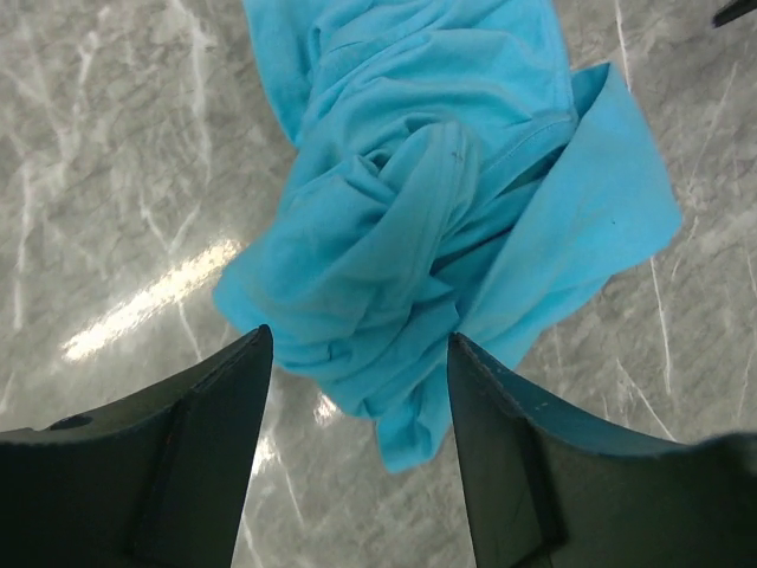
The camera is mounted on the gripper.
Operator check: the turquoise cloth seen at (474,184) left or right of TCP? Answer in JSON.
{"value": "right"}
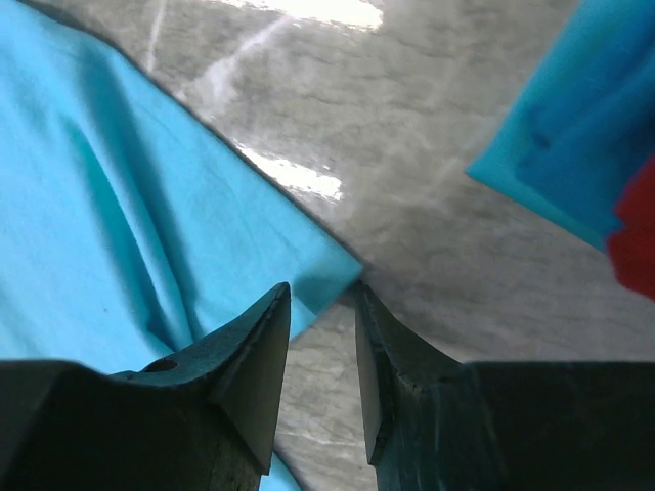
Operator check: the turquoise cloth seen at (144,235) left or right of TCP? Answer in JSON.
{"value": "left"}
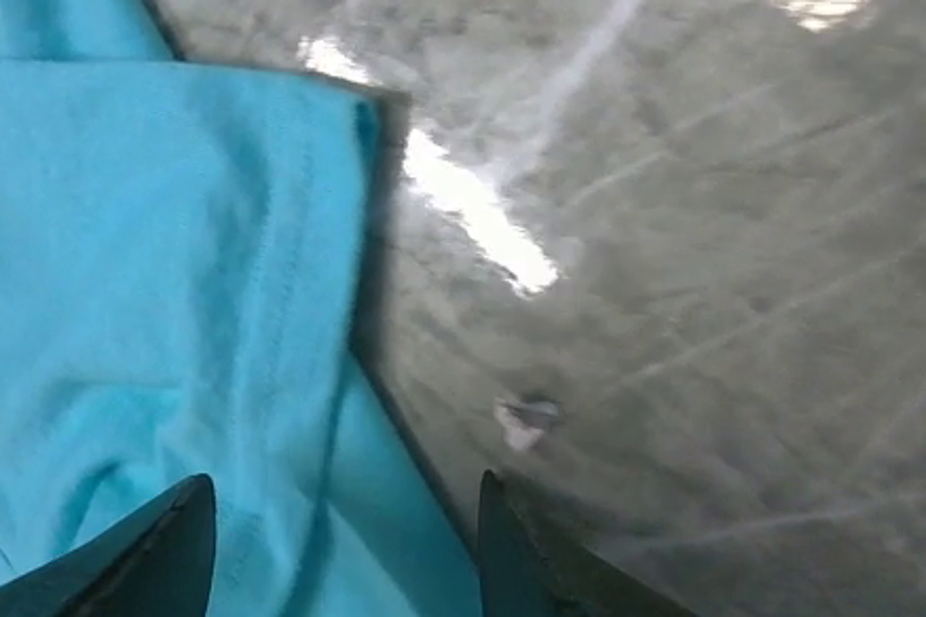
Operator check: the turquoise cloth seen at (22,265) left or right of TCP? Answer in JSON.
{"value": "left"}
